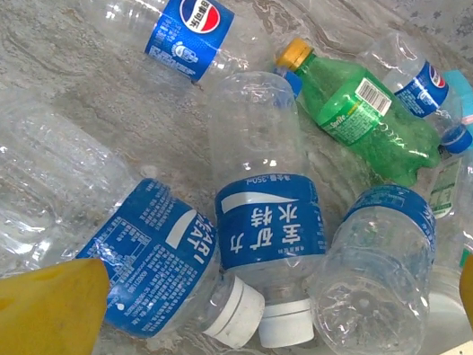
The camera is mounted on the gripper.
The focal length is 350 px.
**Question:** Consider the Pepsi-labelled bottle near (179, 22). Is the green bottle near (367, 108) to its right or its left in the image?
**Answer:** Right

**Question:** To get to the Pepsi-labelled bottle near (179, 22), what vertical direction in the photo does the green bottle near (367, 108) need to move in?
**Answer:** Up

